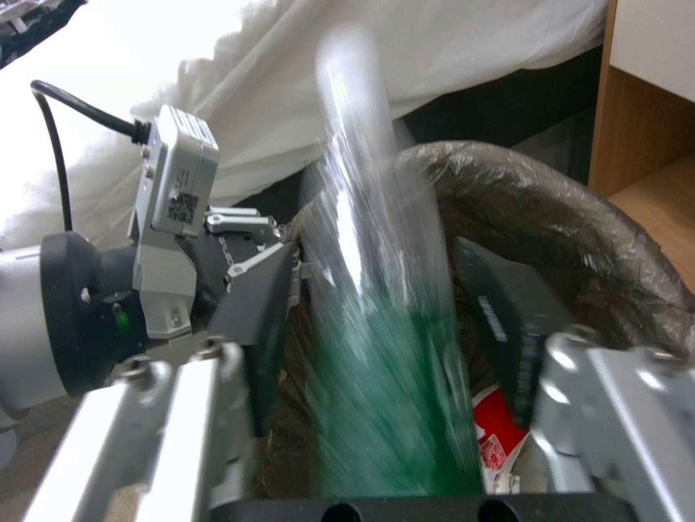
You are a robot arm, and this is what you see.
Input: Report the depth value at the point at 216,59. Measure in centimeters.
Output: 40 cm.
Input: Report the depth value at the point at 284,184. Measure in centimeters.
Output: 55 cm.
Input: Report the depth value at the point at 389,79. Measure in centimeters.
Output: 48 cm.
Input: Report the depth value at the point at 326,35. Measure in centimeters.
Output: 43 cm.
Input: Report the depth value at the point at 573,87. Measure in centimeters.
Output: 59 cm.
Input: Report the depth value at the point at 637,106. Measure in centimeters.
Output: 57 cm.
